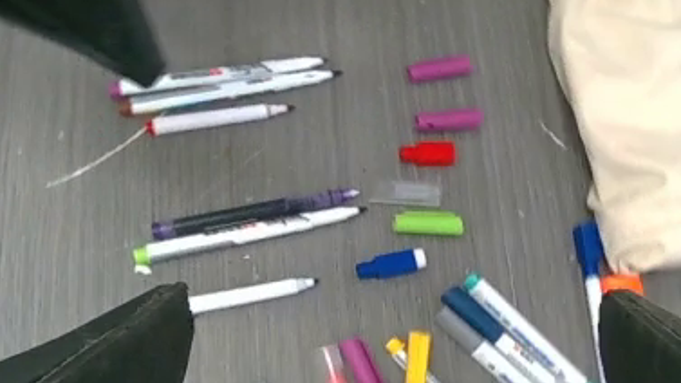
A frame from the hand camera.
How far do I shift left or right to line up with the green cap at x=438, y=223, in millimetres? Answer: right: 24 mm
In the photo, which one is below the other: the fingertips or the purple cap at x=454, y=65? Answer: the fingertips
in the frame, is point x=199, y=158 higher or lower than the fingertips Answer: higher
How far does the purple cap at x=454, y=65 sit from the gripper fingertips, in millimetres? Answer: around 337 mm
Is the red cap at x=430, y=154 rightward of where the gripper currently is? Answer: yep
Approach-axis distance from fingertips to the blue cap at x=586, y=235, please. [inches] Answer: around 7.6 in
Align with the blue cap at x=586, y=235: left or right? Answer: right
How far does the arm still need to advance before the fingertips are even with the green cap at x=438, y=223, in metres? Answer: around 0.190 m
